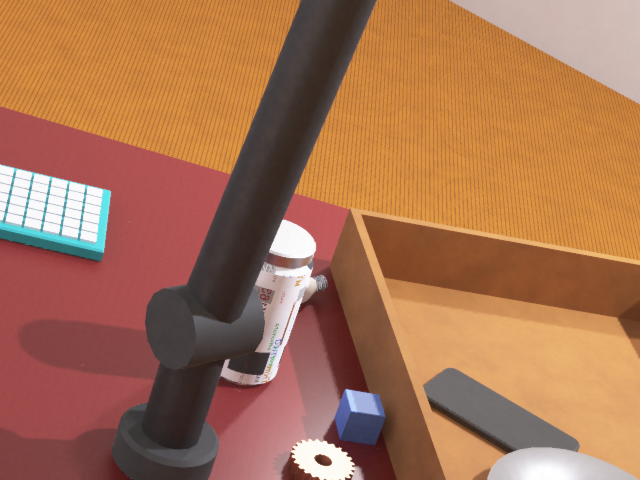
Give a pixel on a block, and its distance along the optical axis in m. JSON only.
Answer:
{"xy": [359, 417], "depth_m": 1.589}

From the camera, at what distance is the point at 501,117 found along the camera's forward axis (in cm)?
472.2

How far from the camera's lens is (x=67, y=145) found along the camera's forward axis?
1.937 m

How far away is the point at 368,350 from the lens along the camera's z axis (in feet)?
5.605

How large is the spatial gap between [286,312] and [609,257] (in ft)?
1.600

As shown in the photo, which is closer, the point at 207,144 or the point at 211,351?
the point at 211,351

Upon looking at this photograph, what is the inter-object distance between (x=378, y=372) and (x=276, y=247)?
18.6cm

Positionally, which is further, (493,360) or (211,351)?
(493,360)

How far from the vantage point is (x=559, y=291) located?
193.5 centimetres

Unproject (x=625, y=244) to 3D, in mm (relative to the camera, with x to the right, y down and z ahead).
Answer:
(752, 11, 4259)

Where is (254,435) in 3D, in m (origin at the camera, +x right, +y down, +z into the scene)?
(-0.059, 0.177, 1.567)

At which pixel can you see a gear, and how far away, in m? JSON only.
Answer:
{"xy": [319, 462], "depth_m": 1.553}

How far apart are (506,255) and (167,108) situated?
234.9 cm

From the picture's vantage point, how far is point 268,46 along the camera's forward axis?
183.65 inches

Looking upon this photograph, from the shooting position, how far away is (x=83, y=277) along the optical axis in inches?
67.34

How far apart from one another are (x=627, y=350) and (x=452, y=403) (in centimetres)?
30.4

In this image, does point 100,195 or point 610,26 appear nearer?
point 100,195

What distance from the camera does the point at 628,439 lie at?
174.7 cm

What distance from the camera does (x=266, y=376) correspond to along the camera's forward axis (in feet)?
5.348
